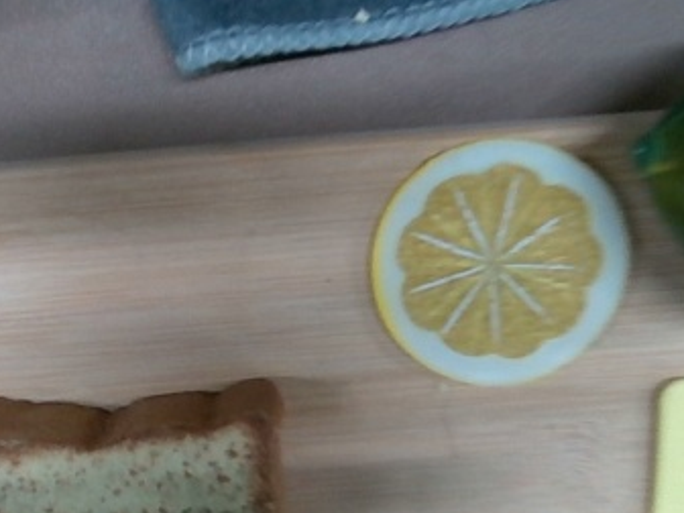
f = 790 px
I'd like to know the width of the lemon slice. 0.059m
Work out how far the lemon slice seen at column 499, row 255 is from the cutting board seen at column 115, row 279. 0.089m
